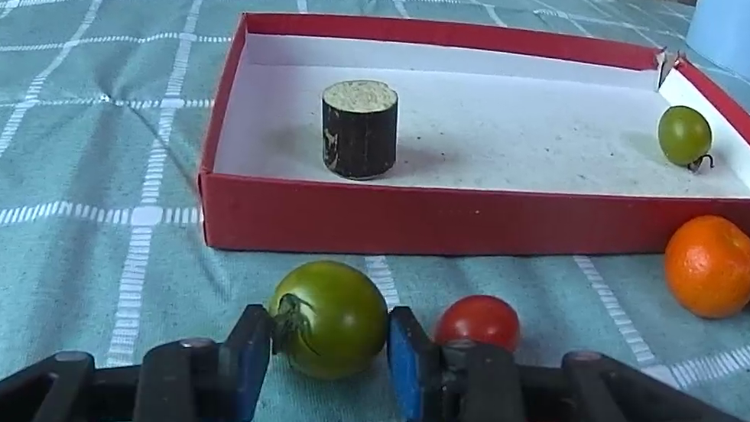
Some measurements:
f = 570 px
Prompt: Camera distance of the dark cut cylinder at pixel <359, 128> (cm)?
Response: 24.7cm

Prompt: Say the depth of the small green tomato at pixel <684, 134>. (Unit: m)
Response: 0.288m

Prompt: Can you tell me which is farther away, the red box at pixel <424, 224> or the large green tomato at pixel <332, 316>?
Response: the red box

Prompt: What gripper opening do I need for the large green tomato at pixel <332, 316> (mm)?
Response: 27mm

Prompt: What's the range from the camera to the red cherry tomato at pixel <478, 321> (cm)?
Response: 16.9cm

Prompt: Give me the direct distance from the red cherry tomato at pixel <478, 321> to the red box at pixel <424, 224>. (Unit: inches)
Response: 2.1in

